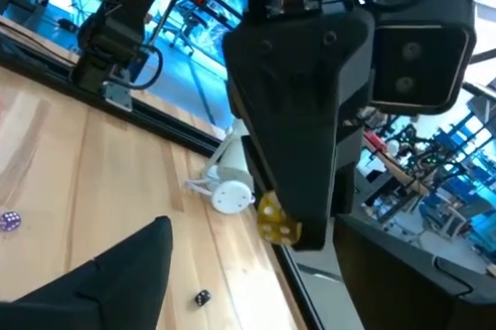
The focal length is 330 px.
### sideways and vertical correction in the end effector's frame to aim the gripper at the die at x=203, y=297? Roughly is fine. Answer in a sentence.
In the gripper frame, pointing the fingers straight at the die at x=203, y=297 calls for a shift of 4 centimeters left and 21 centimeters down.

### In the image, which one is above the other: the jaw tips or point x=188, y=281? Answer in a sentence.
The jaw tips appear above point x=188, y=281 in the image.

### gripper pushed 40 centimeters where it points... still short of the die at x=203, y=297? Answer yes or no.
no

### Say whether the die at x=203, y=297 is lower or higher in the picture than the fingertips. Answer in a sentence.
In the picture, the die at x=203, y=297 appears lower than the fingertips.

